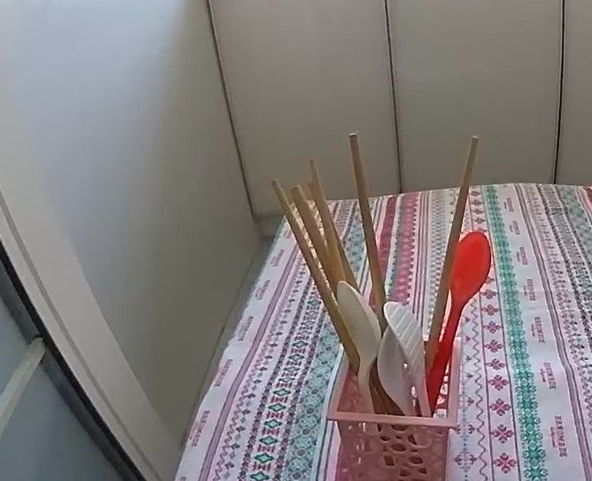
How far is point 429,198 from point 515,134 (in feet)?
1.795

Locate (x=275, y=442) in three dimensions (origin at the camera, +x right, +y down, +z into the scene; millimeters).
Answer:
(-20, 166, 387)

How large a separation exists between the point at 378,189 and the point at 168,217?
1.942 ft

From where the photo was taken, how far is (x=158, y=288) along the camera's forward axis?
0.832m

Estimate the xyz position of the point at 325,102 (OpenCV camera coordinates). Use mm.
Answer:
(59, -342, 1180)

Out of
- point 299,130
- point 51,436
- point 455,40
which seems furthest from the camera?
point 299,130

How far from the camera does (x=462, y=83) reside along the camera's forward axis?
1095 mm

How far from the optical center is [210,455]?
0.386 m

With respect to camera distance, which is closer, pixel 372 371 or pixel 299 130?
pixel 372 371

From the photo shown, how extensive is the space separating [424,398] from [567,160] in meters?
1.085

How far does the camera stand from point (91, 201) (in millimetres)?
663

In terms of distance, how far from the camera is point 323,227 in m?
0.329

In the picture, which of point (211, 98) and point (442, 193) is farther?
point (211, 98)

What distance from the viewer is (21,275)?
0.354m

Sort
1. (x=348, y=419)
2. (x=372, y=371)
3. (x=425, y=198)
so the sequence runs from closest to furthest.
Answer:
1. (x=348, y=419)
2. (x=372, y=371)
3. (x=425, y=198)

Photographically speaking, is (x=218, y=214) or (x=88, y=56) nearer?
(x=88, y=56)

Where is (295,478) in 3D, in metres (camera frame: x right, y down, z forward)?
(-0.004, 0.183, 0.351)

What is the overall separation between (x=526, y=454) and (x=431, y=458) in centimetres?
10.6

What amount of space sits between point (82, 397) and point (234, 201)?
2.832 feet

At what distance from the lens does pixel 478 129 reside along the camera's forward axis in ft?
3.742

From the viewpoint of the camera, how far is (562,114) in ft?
3.521

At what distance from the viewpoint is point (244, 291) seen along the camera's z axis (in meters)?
1.207
